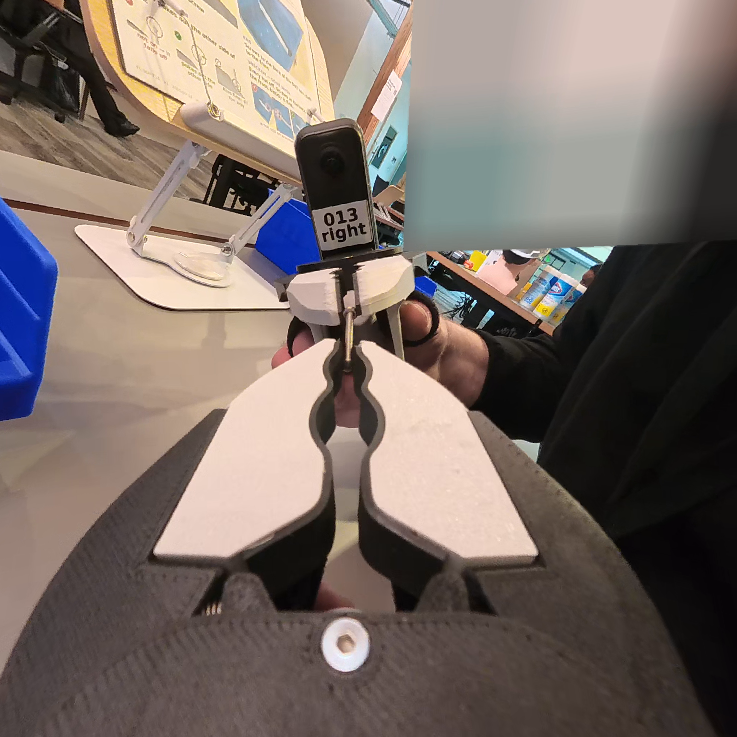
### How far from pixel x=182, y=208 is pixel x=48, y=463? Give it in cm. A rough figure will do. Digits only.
60

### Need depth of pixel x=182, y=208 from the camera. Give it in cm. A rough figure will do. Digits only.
67

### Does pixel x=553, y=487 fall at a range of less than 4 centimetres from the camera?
No

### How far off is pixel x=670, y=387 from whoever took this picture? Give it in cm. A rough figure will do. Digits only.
24

